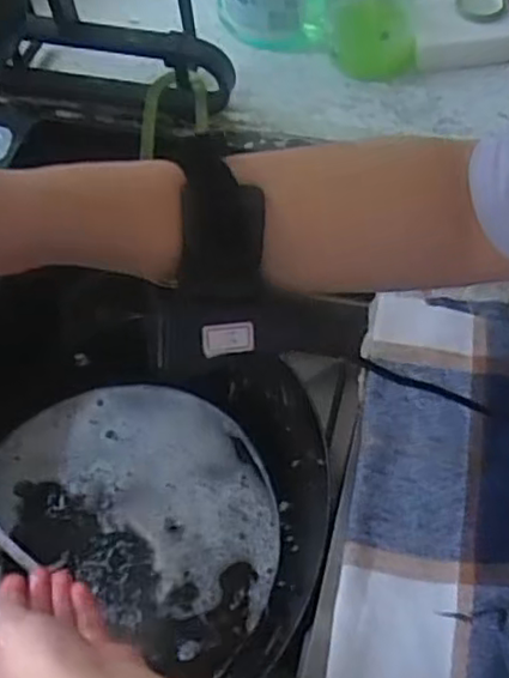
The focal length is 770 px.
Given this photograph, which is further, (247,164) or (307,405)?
(307,405)

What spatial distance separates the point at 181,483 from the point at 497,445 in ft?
1.029

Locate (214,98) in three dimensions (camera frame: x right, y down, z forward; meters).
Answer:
(-0.034, -0.223, 0.720)

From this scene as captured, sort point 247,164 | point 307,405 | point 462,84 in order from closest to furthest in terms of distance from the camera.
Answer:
point 247,164 → point 307,405 → point 462,84

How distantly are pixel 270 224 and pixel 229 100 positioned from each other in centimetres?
42.9

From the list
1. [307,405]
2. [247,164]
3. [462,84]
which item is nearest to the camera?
[247,164]

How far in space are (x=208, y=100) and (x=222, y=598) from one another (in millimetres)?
445

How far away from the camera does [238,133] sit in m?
0.716

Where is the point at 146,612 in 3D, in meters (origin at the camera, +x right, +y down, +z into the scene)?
(-0.087, 0.226, 0.646)

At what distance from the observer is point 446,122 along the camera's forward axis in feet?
2.310

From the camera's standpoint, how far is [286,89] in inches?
29.49

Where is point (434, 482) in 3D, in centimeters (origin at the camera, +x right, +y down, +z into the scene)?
(12.4, 9.8, 51.5)

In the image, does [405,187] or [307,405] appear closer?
[405,187]

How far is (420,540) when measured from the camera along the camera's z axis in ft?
1.627

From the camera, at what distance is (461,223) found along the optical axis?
1.183ft

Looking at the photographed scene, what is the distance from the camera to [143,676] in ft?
1.212

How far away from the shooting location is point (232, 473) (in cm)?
70.5

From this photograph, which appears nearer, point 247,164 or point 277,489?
point 247,164

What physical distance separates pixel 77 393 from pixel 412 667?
1.395 feet

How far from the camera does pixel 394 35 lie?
0.716m

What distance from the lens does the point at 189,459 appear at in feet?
2.350

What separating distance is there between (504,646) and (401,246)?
0.259m

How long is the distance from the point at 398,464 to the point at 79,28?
464 millimetres
